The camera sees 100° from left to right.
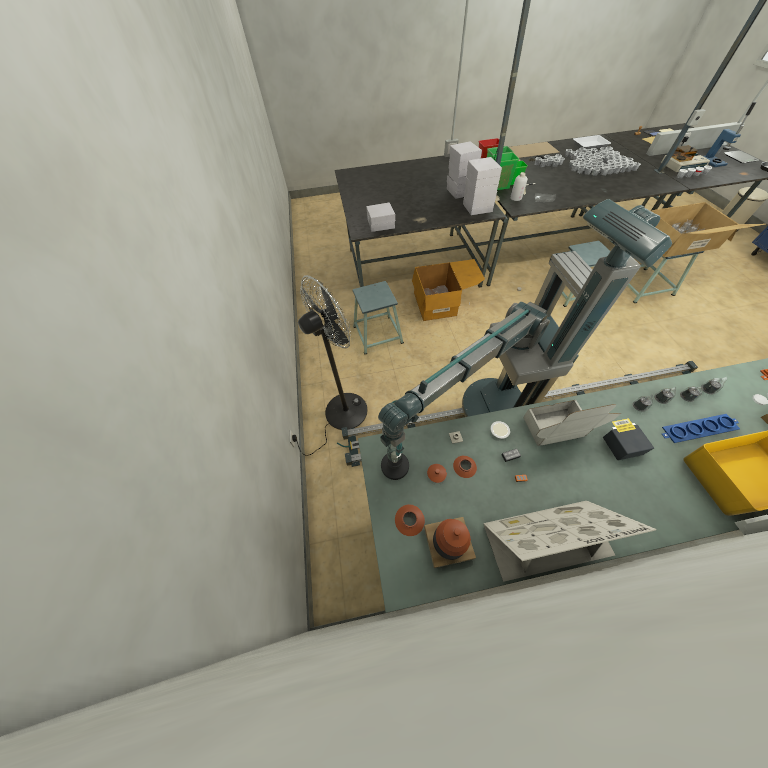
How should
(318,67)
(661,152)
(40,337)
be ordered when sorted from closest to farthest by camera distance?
(40,337)
(661,152)
(318,67)

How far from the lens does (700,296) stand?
117.84 inches

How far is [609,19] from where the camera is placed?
352.6 cm

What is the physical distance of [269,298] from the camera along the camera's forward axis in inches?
83.94

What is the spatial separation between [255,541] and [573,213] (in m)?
4.59

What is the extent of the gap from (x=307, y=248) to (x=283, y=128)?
57.79 inches

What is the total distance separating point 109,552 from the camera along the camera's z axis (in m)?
0.57

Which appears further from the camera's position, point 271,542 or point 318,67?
point 318,67

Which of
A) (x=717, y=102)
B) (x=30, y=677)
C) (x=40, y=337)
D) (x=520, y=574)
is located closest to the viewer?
(x=30, y=677)

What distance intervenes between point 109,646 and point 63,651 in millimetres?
90

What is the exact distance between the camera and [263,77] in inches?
133.09

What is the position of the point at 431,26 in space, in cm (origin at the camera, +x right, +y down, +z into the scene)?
(49.4, -371.8, 331.1)

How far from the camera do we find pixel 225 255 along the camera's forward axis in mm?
1444

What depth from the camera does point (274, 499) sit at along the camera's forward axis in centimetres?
149.9

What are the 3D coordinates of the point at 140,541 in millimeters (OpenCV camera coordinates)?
(-495, 320, 648)

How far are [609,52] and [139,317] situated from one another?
5.80 meters

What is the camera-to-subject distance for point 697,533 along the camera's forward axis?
116.8 centimetres

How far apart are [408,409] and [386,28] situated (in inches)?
171.65

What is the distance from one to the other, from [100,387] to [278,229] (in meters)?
2.82

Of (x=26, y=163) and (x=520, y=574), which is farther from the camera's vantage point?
(x=520, y=574)

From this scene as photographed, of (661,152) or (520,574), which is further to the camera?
(661,152)

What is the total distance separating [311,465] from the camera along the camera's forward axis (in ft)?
7.32

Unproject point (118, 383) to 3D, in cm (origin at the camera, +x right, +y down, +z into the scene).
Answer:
(-55.6, -0.1, 66.7)
